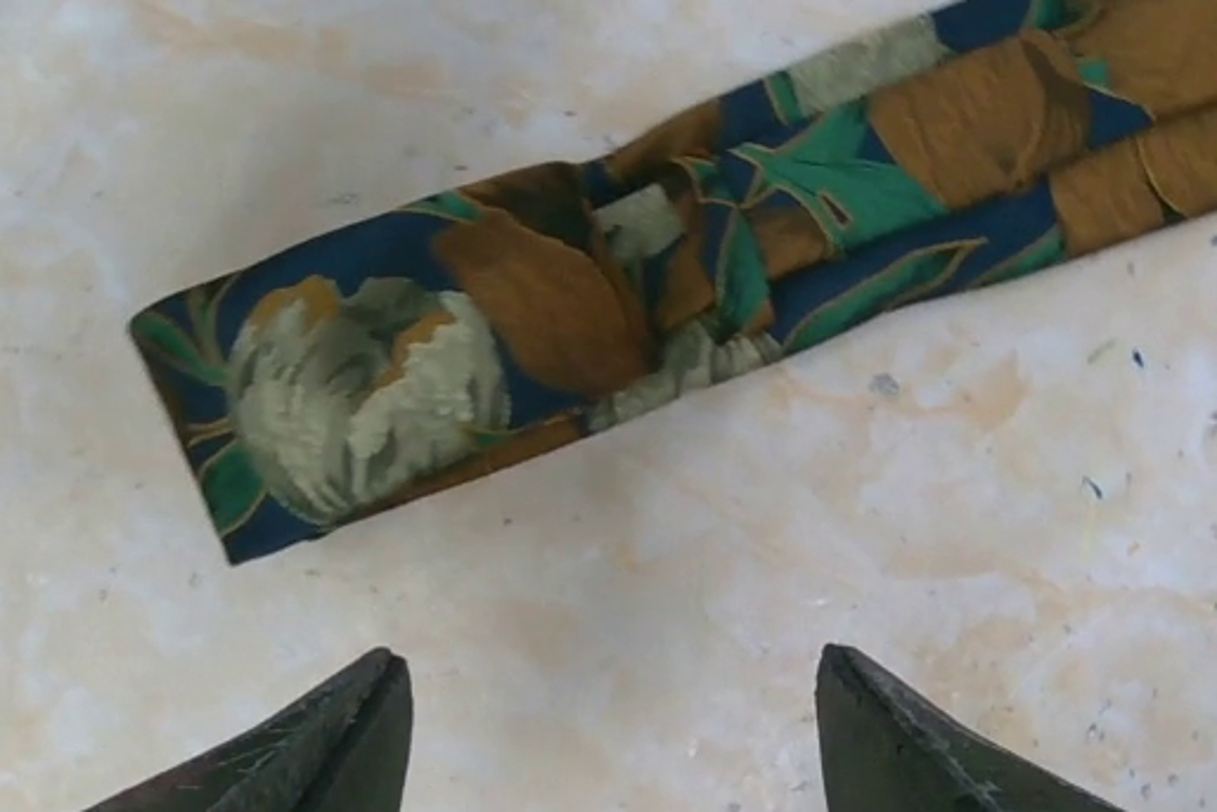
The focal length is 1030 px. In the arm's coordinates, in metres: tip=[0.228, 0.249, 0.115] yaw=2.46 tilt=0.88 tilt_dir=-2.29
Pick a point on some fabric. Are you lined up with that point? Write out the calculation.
Fabric: at (1144, 84)
Spot straight below the gripper: (602, 616)
Error right in the image: about 0.127 m
Error up in the image: about 0.126 m
Image right, in the arm's axes = (cos(yaw), sin(yaw)) = (cos(2.46), sin(2.46)) = (-0.777, 0.630)
Image up, in the arm's axes = (-sin(yaw), cos(yaw)) = (-0.630, -0.777)
Move = error right * image right + error up * image up = 0.127 * (-0.777, 0.630) + 0.126 * (-0.630, -0.777) = (-0.178, -0.018) m
New position = tip + move = (0.228, 0.249) + (-0.178, -0.018) = (0.050, 0.231) m
Distance to move = sqrt((-0.178)^2 + (-0.018)^2) = 0.179 m
Lined up (within 0.02 m)? 0.179 >= 0.02, so no
